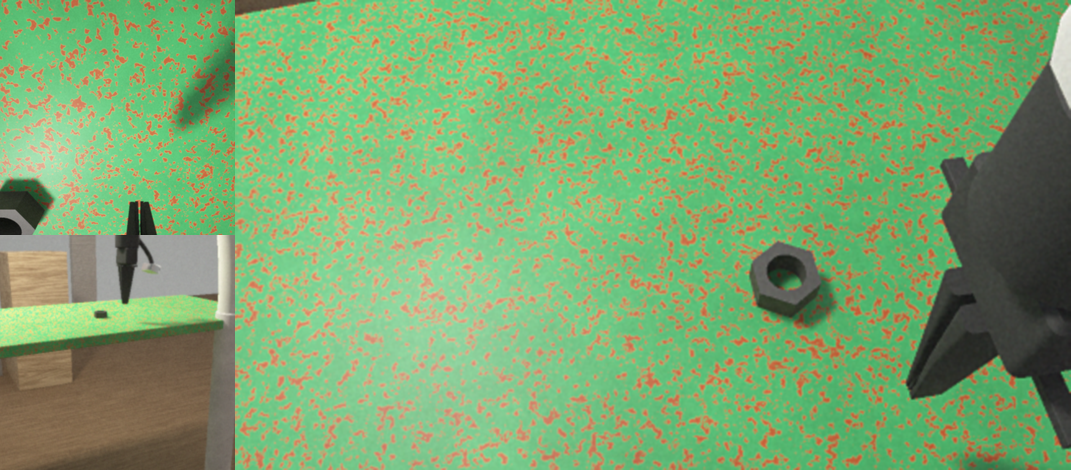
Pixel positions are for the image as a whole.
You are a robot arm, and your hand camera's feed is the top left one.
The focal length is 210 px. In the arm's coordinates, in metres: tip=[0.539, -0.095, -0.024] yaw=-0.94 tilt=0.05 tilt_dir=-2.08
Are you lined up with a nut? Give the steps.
Nut: pixel (7, 228)
Going straight down, the gripper lands at: (135, 161)
Gap right in the image ≈ -0.103 m
Gap up in the image ≈ -0.054 m
Image right, in the arm's axes = (cos(yaw), sin(yaw)) = (cos(-0.94), sin(-0.94)) = (0.590, -0.808)
Image up, in the arm's axes = (-sin(yaw), cos(yaw)) = (0.808, 0.590)
Move = gap right × image right + gap up × image up = -0.103 × (0.590, -0.808) + (-0.054) × (0.808, 0.590) = (-0.104, 0.051) m
Target = tip + move = (0.539, -0.095) + (-0.104, 0.051) = (0.435, -0.044) m
Distance to move = √((-0.104)² + 0.051²) = 0.116 m
Lined up (within 0.02 m)? 0.116 ≥ 0.02, so no
